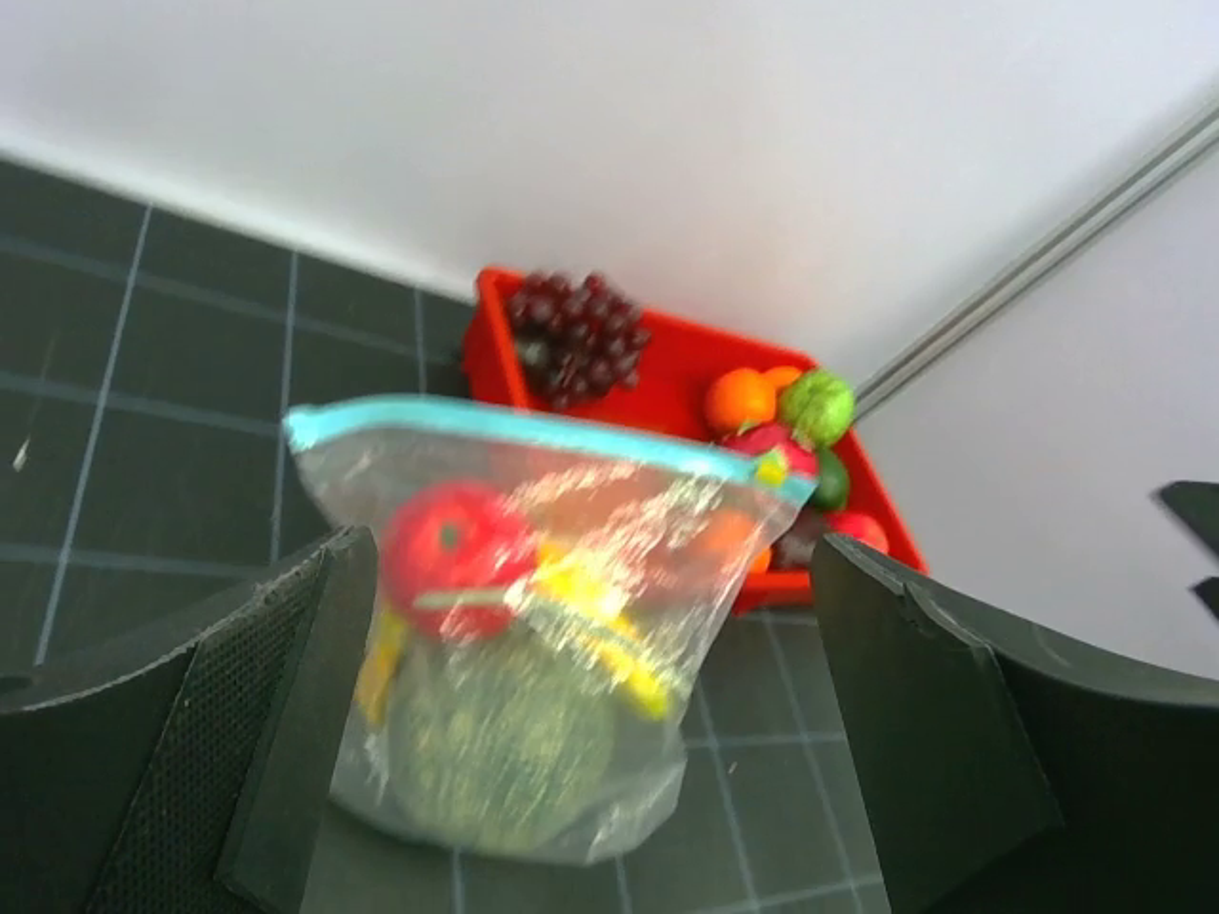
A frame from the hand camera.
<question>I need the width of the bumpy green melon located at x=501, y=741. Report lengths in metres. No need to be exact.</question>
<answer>0.11 metres.</answer>
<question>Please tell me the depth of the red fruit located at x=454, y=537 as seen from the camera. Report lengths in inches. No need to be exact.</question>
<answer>14 inches.</answer>
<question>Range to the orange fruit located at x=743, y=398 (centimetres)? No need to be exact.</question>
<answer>74 centimetres.</answer>
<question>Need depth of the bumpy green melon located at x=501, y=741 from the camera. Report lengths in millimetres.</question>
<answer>352 millimetres.</answer>
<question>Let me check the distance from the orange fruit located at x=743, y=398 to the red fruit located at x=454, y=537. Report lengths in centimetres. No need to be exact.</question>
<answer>46 centimetres.</answer>
